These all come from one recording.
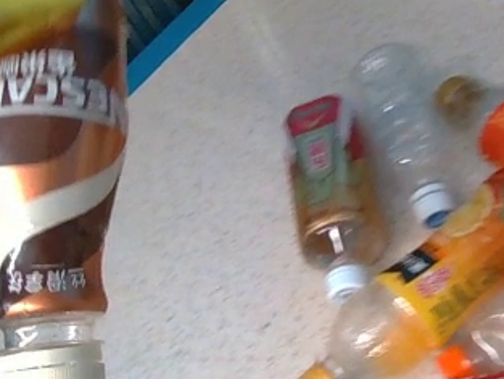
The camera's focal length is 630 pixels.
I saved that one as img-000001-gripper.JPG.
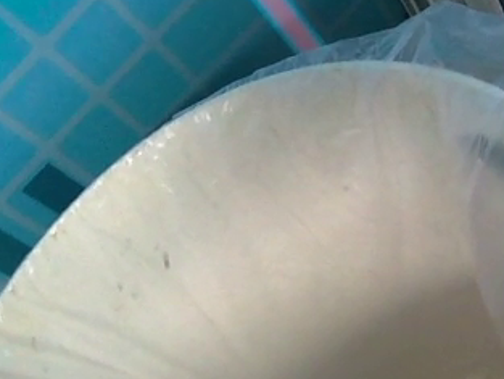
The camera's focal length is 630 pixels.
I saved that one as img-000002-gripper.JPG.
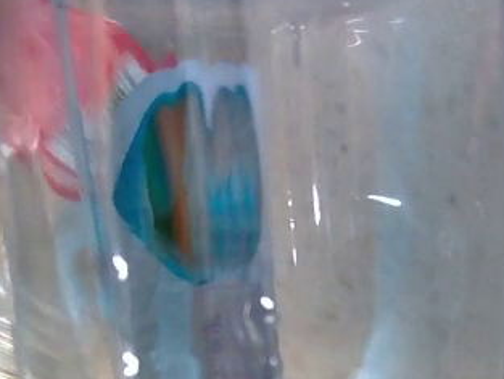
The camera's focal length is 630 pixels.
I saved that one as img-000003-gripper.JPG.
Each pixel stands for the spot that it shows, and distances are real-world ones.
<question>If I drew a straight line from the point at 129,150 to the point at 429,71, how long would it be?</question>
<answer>9.1 cm</answer>
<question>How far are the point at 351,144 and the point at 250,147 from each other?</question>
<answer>3.0 cm</answer>
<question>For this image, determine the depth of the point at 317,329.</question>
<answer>17.8 cm</answer>
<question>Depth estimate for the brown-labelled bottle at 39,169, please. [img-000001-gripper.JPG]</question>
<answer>20.5 cm</answer>
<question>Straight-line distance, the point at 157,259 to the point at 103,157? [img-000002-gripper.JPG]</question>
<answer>7.5 cm</answer>
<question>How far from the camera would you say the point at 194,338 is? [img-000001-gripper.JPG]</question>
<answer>51.4 cm</answer>
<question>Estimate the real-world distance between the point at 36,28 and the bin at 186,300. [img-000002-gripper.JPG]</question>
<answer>14.1 cm</answer>
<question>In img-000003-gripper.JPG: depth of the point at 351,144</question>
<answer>18.8 cm</answer>
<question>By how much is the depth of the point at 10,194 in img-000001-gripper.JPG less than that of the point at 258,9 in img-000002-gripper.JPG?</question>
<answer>12.6 cm</answer>
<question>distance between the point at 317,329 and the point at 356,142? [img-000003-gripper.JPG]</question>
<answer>5.6 cm</answer>
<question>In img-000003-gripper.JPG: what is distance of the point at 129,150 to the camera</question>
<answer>18.0 cm</answer>
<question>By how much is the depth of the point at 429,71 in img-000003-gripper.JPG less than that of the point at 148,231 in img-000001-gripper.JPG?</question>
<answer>43.6 cm</answer>
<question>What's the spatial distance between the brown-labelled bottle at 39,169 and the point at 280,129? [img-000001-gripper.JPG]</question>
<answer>44.3 cm</answer>
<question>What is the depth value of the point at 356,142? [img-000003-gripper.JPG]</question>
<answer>18.8 cm</answer>
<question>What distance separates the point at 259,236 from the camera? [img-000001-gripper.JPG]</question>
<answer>55.4 cm</answer>
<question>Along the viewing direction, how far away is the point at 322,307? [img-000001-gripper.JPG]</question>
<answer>48.0 cm</answer>
